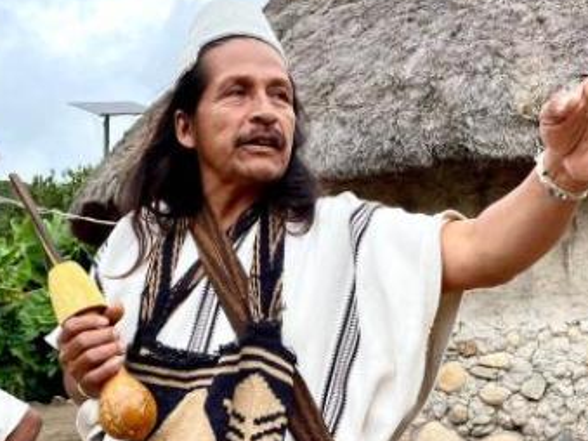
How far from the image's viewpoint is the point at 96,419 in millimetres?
1493

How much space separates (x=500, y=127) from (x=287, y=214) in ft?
13.9

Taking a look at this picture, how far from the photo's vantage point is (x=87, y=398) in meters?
1.50

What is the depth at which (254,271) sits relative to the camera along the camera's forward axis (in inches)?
55.6

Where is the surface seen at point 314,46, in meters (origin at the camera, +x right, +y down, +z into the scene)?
(0.14, -1.21, 6.92)

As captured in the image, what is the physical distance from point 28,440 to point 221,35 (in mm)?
1888

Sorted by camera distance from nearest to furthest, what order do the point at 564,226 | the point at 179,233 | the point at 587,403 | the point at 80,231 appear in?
the point at 564,226 → the point at 179,233 → the point at 587,403 → the point at 80,231

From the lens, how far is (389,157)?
18.9 ft

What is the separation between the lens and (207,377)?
53.1 inches

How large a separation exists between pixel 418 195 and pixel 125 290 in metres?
4.80

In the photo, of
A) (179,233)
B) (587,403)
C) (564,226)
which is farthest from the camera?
(587,403)

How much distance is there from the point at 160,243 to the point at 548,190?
614mm

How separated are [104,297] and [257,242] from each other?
0.24m

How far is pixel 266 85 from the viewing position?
1.50 metres

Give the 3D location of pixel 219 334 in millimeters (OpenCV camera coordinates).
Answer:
(-105, 160, 1383)

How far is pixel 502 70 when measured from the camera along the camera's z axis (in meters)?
5.81

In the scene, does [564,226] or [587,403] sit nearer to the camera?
[564,226]

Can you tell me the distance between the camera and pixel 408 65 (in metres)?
6.09

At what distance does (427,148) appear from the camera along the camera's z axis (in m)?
5.64

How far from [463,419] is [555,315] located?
823 mm

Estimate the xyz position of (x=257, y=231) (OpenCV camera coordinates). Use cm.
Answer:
(-5, 2, 147)

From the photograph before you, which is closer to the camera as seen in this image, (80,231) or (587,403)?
(587,403)

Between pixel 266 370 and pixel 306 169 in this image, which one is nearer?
pixel 266 370
